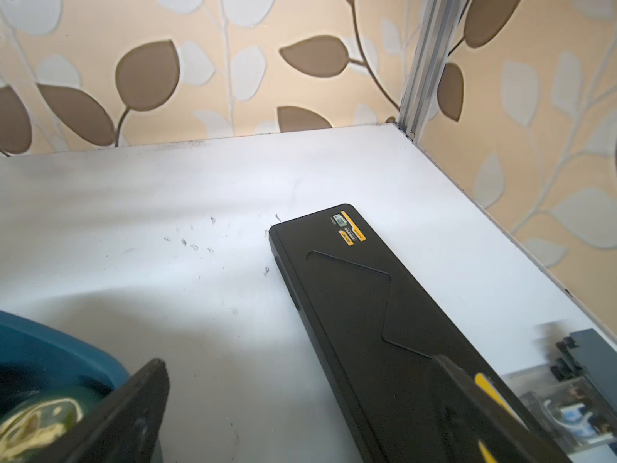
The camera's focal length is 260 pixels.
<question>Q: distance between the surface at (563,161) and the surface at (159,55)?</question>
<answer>48.8 cm</answer>
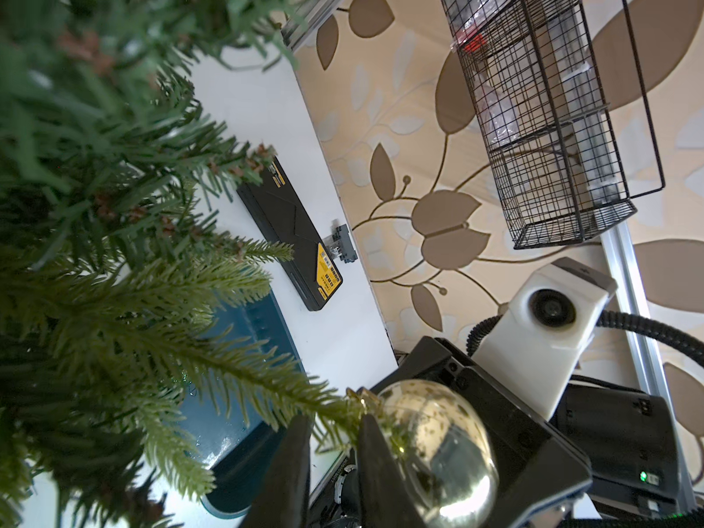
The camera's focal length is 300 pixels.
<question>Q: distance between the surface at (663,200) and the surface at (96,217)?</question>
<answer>59.2 cm</answer>
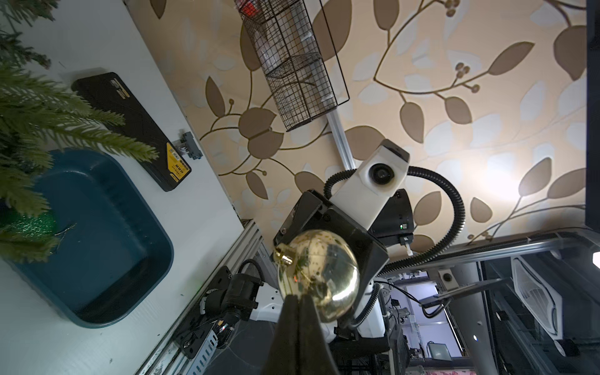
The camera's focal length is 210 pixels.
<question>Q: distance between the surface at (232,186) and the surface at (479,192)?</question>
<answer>76.7 cm</answer>
